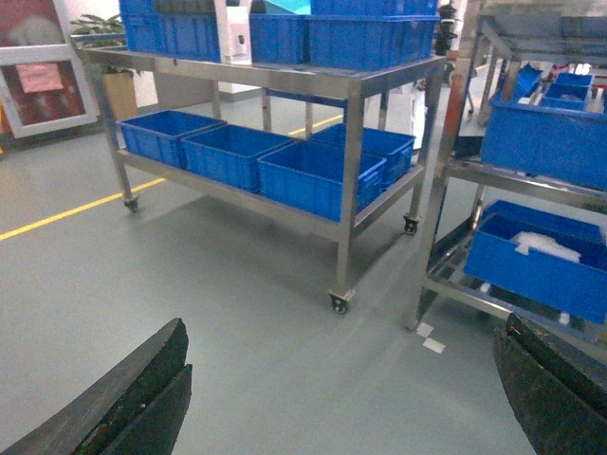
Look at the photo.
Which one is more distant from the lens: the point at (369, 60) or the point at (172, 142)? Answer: point at (172, 142)
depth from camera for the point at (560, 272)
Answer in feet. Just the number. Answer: 3.8
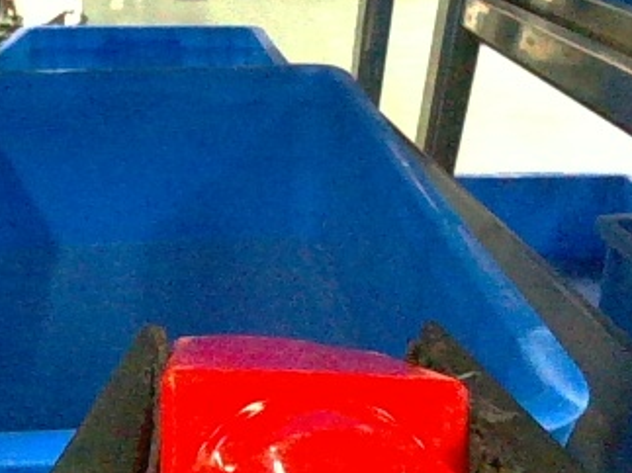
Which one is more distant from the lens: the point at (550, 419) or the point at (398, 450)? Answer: point at (550, 419)
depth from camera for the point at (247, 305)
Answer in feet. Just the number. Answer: 2.1
